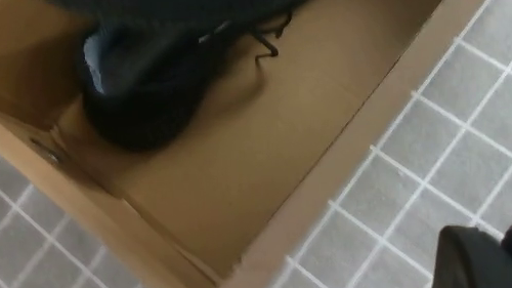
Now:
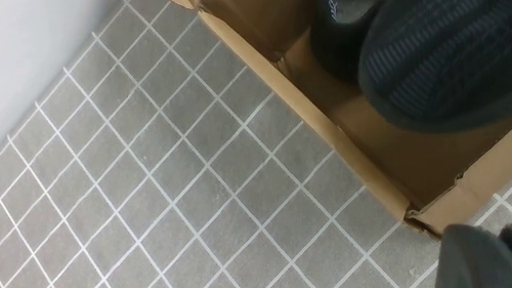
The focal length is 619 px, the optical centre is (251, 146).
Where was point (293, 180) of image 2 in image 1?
[78, 266]
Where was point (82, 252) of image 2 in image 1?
out of view
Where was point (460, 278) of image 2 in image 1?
on the gripper
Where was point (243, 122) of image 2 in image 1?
[14, 203]
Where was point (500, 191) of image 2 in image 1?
[291, 253]
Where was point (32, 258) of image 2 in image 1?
out of view
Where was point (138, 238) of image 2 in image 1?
out of view
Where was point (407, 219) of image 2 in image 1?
out of view
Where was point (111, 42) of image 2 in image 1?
out of view
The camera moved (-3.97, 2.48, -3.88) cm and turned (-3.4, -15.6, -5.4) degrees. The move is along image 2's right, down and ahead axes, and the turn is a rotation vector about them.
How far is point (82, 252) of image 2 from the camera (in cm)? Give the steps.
Same point in image 1: out of view, so can't triangulate
Depth by eye ≈ 59.9 cm
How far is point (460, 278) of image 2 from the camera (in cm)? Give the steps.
Same point in image 1: it moves with the camera, so can't triangulate
Depth by eye ≈ 9.6 cm
